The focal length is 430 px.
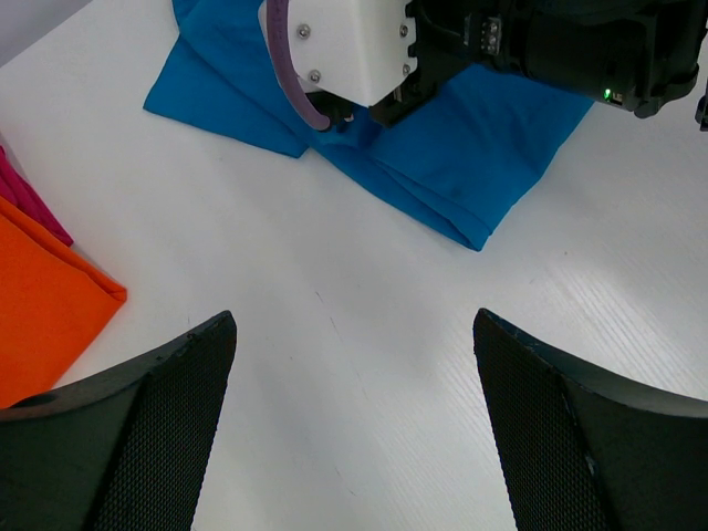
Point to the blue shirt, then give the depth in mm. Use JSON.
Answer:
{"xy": [477, 166], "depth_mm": 359}

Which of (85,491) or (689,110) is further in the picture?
(689,110)

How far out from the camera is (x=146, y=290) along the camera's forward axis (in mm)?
381

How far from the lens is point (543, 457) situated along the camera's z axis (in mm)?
94

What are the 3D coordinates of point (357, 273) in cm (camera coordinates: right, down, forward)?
(0.0, 0.4, 36.2)

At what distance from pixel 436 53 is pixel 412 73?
16 millimetres

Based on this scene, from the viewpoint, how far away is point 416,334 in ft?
1.149

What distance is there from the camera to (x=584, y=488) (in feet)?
0.254

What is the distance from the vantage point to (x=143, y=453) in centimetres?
8.6

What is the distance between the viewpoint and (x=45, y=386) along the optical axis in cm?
36.8

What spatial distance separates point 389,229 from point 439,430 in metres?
0.167

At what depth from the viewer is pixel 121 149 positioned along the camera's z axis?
15.78 inches

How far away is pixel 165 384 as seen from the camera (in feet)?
0.310

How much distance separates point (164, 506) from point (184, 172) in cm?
34.8

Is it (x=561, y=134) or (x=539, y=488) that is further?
(x=561, y=134)

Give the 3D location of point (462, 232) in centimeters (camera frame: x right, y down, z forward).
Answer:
(8.6, -2.9, 35.1)

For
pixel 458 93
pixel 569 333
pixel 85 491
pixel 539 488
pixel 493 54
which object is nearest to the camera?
pixel 85 491

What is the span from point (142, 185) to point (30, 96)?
0.155 meters
